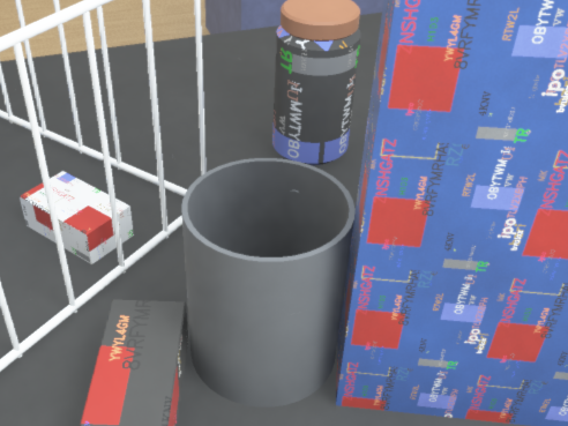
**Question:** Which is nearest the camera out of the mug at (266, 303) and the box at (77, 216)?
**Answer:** The mug.

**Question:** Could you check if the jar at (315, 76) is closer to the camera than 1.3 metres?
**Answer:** Yes.

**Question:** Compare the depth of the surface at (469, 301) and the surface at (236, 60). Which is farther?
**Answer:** The surface at (236, 60).

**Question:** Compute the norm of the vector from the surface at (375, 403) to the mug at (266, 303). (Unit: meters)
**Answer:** 0.102 metres.

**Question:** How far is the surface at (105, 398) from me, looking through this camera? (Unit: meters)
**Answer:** 0.362 metres.

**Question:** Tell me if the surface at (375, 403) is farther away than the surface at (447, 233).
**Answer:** Yes.

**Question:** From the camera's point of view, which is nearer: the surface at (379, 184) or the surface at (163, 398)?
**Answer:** The surface at (379, 184).

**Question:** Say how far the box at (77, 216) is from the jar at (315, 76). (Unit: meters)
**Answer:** 0.209 metres.

